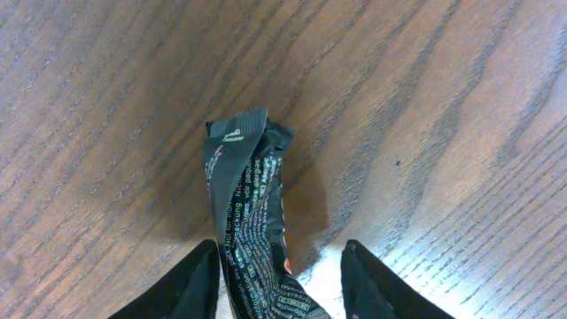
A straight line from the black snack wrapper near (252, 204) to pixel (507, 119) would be 10 cm long.
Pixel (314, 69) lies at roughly 10 cm from the camera.
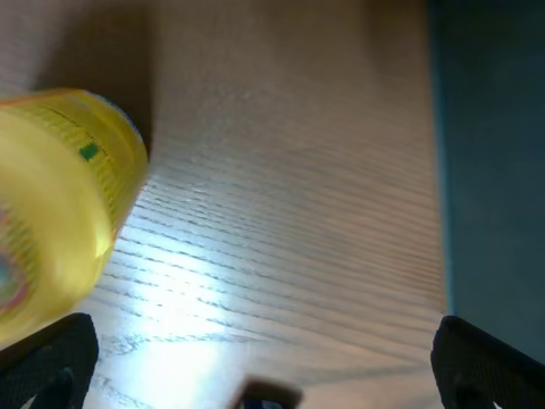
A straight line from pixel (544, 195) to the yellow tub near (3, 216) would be 16 cm long.
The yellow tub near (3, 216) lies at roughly 7 cm from the camera.
